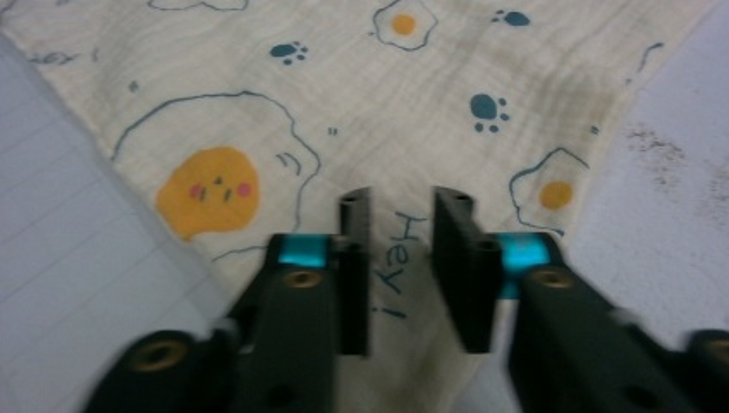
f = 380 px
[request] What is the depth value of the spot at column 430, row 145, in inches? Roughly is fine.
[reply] 5 in
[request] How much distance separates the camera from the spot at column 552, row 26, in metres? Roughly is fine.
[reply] 0.16 m
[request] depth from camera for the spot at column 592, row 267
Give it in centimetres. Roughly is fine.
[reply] 11 cm
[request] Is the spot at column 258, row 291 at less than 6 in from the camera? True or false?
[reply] true
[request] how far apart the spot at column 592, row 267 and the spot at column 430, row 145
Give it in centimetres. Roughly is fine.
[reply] 6 cm
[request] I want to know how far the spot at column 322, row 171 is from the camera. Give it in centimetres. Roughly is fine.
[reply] 13 cm
